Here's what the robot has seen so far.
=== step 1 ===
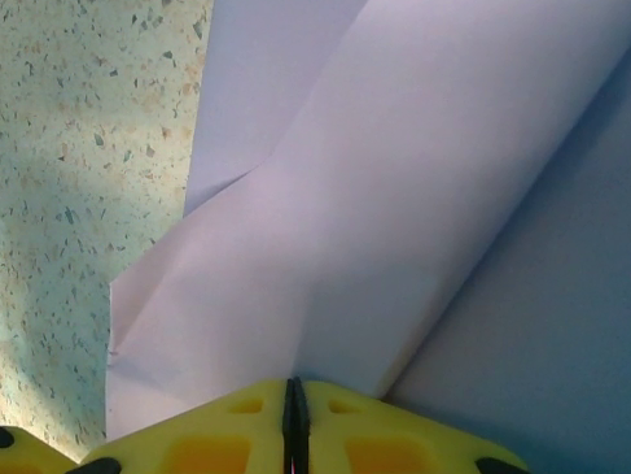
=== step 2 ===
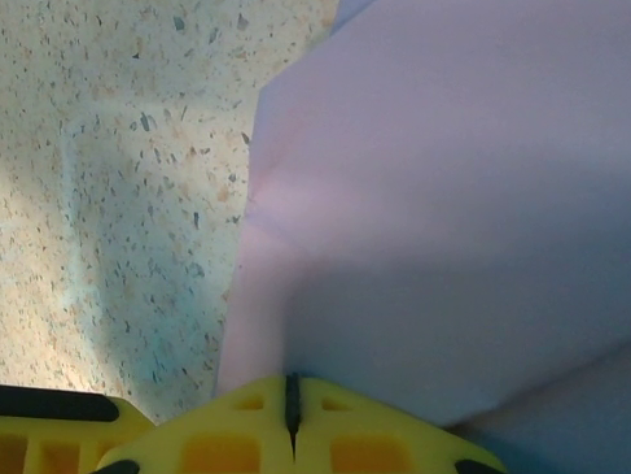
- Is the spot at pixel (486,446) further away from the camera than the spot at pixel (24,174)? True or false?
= false
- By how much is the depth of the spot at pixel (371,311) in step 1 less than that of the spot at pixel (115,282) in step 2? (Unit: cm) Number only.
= 6.3
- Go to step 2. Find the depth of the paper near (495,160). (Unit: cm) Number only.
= 6.3
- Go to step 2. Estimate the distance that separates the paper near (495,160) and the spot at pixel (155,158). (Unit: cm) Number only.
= 8.4
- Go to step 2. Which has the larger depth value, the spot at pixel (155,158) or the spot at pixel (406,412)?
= spot at pixel (155,158)
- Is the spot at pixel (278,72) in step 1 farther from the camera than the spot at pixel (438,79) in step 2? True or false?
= true
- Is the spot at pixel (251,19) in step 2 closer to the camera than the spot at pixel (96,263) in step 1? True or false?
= true
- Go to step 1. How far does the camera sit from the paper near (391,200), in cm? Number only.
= 7.8
